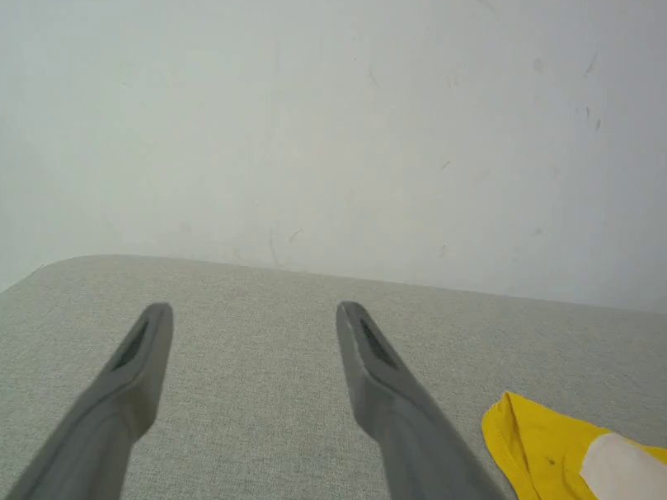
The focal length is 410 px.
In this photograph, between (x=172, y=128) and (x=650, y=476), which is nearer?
(x=650, y=476)

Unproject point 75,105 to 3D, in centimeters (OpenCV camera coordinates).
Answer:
(-39.2, -22.3, 56.6)

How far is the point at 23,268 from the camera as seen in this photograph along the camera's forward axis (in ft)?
2.311

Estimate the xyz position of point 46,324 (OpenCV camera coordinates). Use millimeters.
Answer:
(-271, 71, 347)

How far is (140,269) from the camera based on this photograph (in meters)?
0.468

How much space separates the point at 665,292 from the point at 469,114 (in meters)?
0.432

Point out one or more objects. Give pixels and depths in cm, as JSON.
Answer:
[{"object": "garment", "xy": [527, 456], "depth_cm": 25.2}]

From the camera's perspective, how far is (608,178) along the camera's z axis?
2.014ft

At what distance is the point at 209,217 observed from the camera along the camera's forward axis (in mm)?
651

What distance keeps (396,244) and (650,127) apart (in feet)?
1.166

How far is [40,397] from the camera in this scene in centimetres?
26.5

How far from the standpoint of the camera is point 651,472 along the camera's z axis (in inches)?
9.50

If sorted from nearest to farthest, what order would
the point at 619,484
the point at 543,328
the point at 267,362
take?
the point at 619,484
the point at 267,362
the point at 543,328

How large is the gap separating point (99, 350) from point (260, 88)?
40.4 centimetres

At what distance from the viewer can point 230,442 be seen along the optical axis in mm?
247

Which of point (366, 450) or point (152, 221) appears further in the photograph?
point (152, 221)

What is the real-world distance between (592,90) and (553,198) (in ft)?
0.483

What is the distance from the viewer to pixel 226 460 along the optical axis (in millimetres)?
236
